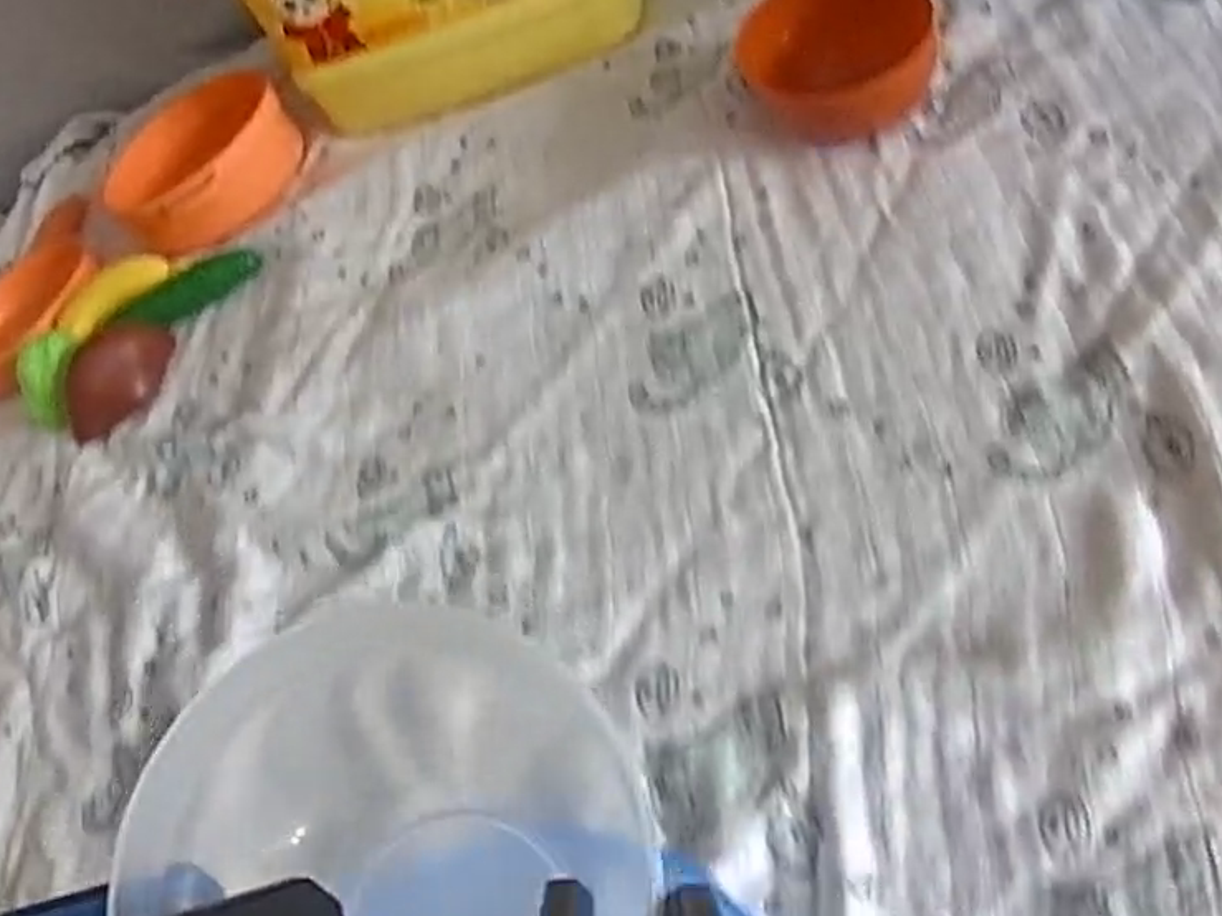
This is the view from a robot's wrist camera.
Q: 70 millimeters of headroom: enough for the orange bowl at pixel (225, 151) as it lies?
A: Yes
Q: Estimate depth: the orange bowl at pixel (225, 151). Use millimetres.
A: 464 millimeters
